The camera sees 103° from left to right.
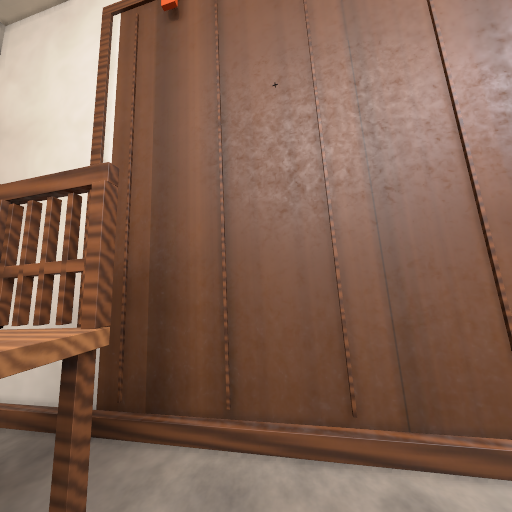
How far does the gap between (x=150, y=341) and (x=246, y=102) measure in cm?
144.4

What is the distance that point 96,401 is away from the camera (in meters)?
1.087

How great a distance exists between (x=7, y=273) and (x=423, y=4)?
221.3 cm

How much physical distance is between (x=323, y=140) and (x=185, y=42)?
1.196 metres

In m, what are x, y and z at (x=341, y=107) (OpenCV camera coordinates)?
(0.445, -0.773, 1.047)

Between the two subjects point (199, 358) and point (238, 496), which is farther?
point (199, 358)

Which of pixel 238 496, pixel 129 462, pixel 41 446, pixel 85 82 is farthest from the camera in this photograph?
pixel 85 82

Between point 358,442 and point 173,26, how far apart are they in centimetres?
247.5

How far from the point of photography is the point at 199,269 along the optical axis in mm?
1076

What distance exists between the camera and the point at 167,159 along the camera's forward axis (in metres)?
1.223

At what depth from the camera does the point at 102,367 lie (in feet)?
3.638

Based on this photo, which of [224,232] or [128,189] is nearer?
[224,232]

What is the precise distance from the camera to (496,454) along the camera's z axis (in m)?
0.601

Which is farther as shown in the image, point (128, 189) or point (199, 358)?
point (128, 189)

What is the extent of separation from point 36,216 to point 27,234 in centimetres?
7.2

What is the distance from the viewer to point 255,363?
0.950 m

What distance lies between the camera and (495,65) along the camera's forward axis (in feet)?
3.037

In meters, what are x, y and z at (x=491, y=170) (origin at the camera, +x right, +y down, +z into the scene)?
(1.017, -0.369, 0.868)

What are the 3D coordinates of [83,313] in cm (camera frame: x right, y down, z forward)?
(-49.4, 16.5, 57.6)

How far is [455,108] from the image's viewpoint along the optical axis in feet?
3.025

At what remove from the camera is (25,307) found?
26.35 inches

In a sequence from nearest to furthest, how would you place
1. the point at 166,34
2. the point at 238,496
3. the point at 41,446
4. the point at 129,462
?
1. the point at 238,496
2. the point at 129,462
3. the point at 41,446
4. the point at 166,34

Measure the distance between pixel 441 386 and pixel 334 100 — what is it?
4.591ft
